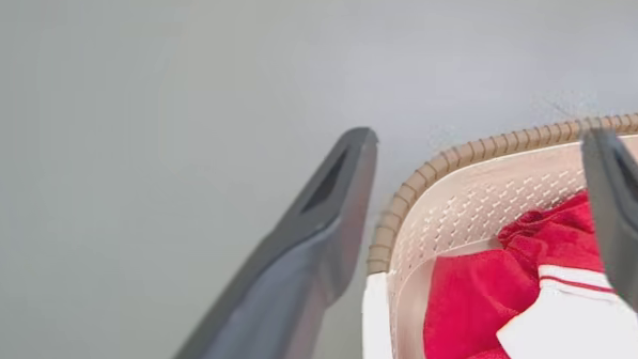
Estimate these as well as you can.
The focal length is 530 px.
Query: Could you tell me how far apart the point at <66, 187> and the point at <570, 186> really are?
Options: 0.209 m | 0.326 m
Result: 0.326 m
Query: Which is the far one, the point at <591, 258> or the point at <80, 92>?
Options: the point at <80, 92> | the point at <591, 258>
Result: the point at <80, 92>
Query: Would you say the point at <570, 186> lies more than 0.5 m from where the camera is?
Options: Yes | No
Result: No
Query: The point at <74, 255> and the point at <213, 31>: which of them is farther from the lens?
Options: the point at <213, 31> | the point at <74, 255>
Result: the point at <213, 31>
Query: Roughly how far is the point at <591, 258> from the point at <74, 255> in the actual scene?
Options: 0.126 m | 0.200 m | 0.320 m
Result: 0.320 m
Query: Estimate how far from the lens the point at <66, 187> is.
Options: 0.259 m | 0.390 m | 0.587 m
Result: 0.390 m
